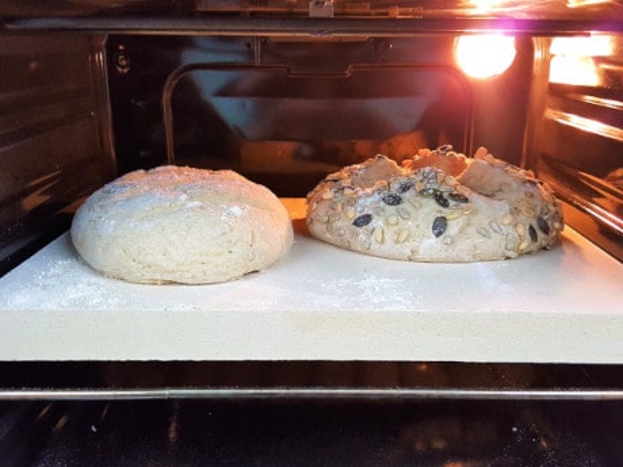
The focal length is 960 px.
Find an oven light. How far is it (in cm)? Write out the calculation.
Position in the image: (484, 54)
Edges: (455, 57), (515, 52)
Size in the image = sqrt((515 - 455)^2 + (57 - 52)^2) = 60 px
True size: about 6.0 cm
Distance = focal length * true size / size in the image = 960 * 6.0 / 60 = 96.0 cm
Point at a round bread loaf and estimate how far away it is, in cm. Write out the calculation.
Position in the image: (436, 209)
Edges: (309, 206), (561, 211)
Size in the image = sqrt((561 - 309)^2 + (211 - 206)^2) = 252 px
True size: about 21.7 cm
Distance = focal length * true size / size in the image = 960 * 21.7 / 252 = 82.7 cm
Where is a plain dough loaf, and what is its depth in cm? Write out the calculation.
Position in the image: (182, 228)
Edges: (71, 230), (290, 225)
Size in the image = sqrt((290 - 71)^2 + (230 - 225)^2) = 219 px
True size: about 17.7 cm
Distance = focal length * true size / size in the image = 960 * 17.7 / 219 = 77.6 cm
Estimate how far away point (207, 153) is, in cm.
99.5
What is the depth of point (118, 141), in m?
0.985
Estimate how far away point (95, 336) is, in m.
0.714
